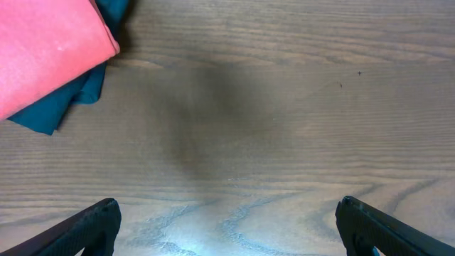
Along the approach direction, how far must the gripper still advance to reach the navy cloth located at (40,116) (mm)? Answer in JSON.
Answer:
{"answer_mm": 161}
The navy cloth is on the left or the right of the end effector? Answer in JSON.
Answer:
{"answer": "left"}
